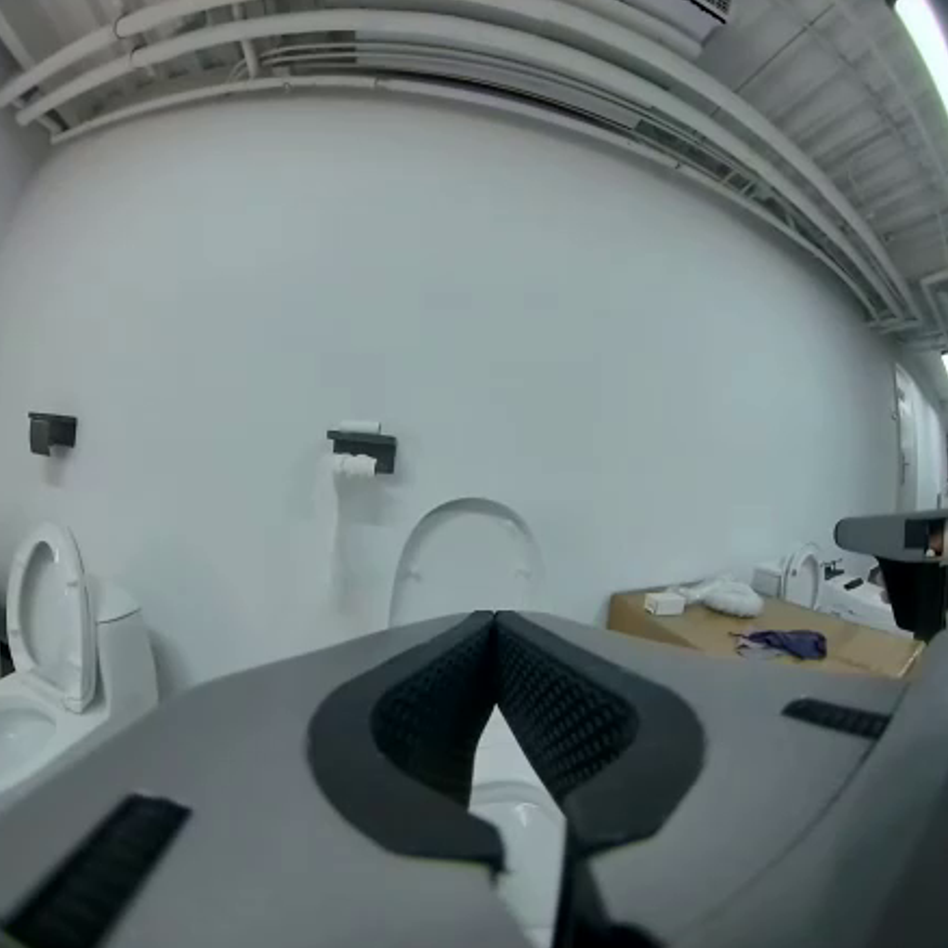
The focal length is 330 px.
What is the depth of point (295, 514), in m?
0.804
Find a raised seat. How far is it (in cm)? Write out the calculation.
Location: (464, 550)
Endpoints: (396, 565), (538, 548)
Apparent size = sqrt((538 - 396)^2 + (565 - 548)^2) = 143 px
True size ≈ 32.5 cm
Distance from the camera = focal length * true size / apparent size = 330 * 32.5 / 143 = 75.0 cm
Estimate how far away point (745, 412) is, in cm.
119.6
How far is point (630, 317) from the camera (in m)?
1.062
